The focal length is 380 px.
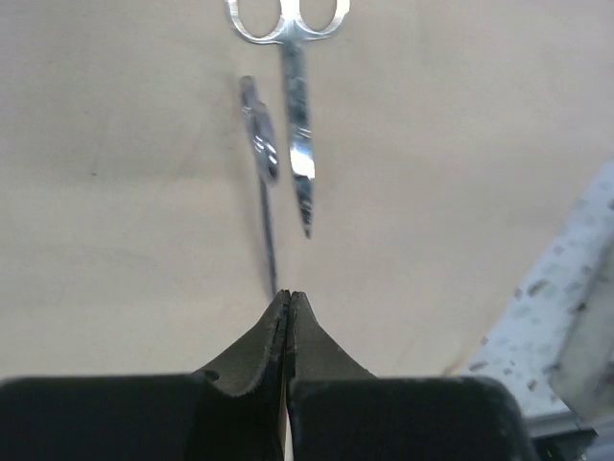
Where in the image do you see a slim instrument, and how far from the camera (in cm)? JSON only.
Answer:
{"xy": [261, 154], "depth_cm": 19.5}

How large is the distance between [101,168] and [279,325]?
0.425ft

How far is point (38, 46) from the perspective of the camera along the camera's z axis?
0.148 m

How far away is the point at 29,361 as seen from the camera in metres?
0.218

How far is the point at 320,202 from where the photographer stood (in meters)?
0.219

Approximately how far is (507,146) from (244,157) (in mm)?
165

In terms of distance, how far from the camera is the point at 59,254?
7.56 inches

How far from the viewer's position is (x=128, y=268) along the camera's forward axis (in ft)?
0.676

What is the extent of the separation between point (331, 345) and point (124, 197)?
0.476 feet

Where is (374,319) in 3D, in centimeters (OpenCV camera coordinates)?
(4.6, 6.4, 28.1)

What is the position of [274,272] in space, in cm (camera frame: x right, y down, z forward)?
(-2.4, 2.4, 23.5)

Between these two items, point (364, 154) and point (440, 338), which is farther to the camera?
point (440, 338)

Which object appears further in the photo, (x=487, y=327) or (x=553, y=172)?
(x=487, y=327)

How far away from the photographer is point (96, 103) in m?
0.163

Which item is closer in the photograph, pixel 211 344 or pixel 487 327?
pixel 211 344

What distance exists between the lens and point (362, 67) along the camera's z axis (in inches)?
7.38

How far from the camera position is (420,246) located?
0.258 meters

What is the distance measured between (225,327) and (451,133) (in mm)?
186
